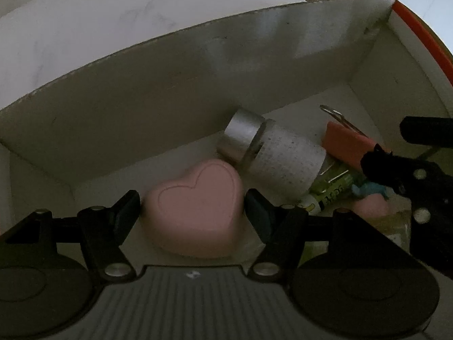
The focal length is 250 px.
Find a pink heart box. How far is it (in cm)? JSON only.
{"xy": [192, 215], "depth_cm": 11.4}
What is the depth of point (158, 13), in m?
0.278
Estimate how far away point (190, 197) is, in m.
0.120
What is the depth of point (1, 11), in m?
0.672
